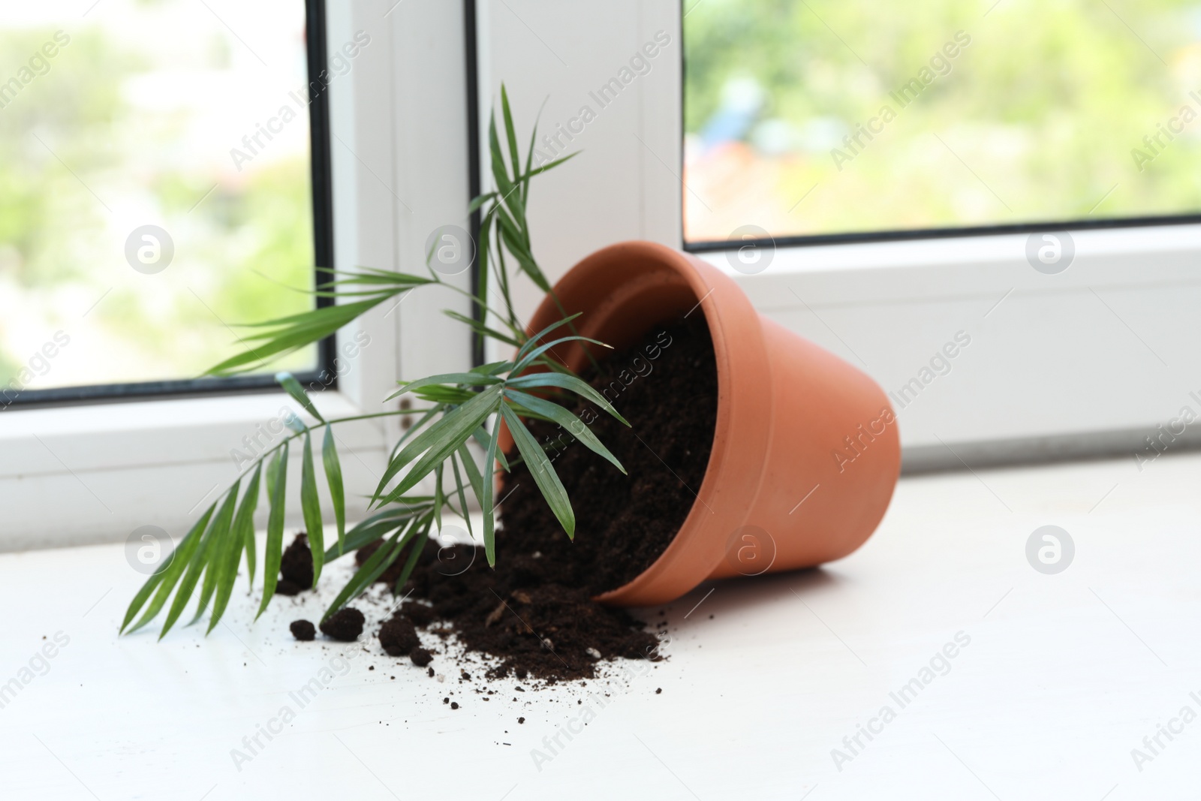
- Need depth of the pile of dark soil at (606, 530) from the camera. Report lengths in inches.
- about 22.0 inches
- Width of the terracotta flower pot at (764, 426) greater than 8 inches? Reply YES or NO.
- NO
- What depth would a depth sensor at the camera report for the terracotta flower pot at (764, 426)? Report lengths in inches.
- about 20.5 inches
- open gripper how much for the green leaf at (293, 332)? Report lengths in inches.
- about 0.5 inches
